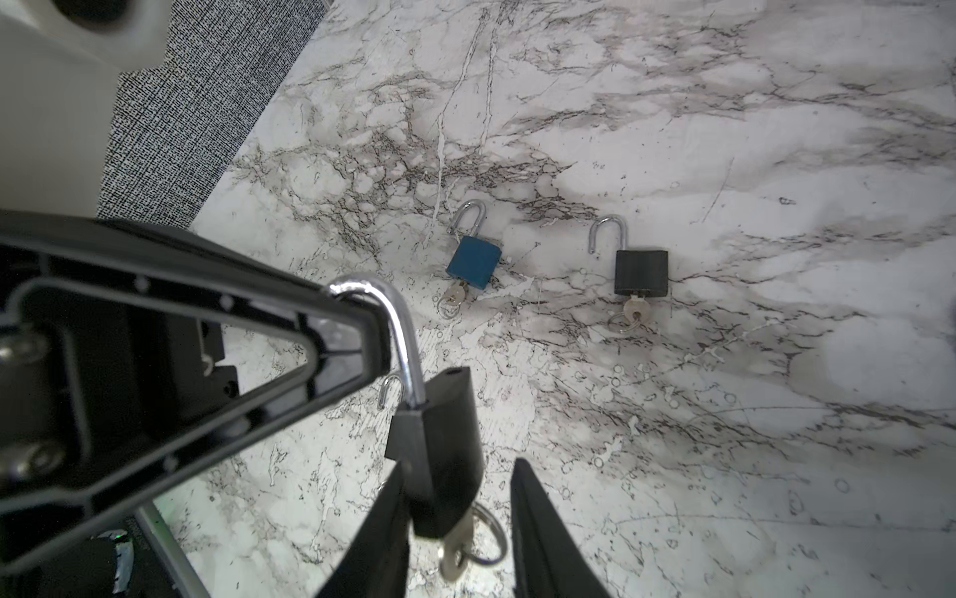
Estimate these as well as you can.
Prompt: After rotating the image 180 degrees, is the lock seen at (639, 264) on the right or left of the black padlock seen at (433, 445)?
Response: left

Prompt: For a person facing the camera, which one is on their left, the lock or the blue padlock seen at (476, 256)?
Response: the lock

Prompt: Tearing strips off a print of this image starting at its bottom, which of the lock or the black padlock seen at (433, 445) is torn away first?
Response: the black padlock

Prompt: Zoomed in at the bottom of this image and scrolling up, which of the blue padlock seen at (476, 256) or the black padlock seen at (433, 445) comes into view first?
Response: the black padlock

